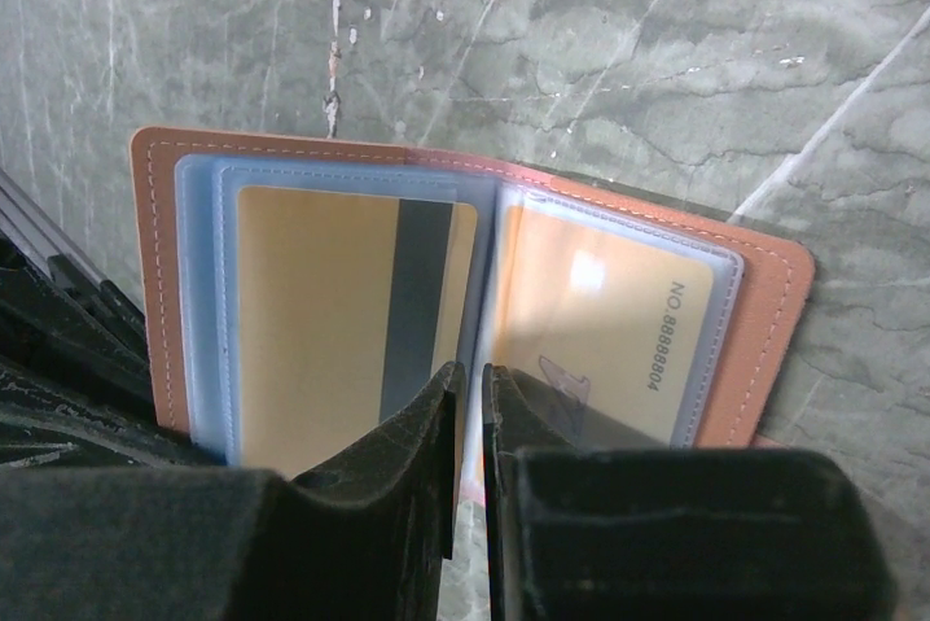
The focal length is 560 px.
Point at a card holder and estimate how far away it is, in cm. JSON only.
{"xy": [632, 300], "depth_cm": 12.1}
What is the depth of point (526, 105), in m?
0.133
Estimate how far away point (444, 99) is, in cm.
14.9
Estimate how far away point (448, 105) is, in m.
0.148
